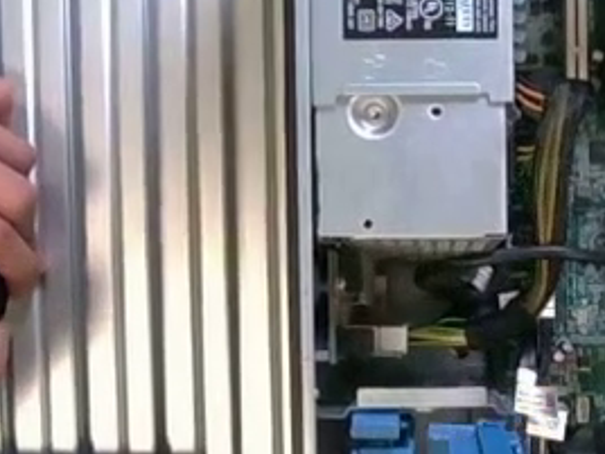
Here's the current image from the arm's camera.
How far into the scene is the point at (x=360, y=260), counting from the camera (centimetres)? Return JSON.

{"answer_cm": 34.1}

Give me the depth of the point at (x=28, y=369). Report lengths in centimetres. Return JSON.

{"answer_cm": 48.9}

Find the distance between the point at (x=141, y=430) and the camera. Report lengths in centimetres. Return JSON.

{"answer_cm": 47.7}

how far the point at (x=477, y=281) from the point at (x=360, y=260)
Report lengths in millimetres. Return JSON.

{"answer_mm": 117}

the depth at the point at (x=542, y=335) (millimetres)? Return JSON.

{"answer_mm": 379}

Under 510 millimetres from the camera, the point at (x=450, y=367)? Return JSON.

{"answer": true}

